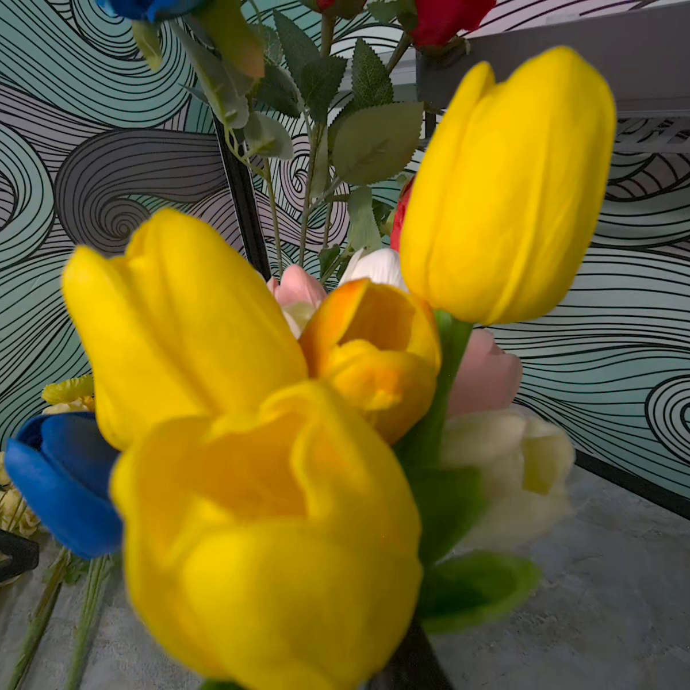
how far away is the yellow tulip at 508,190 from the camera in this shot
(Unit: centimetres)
6.0

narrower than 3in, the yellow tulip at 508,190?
Yep

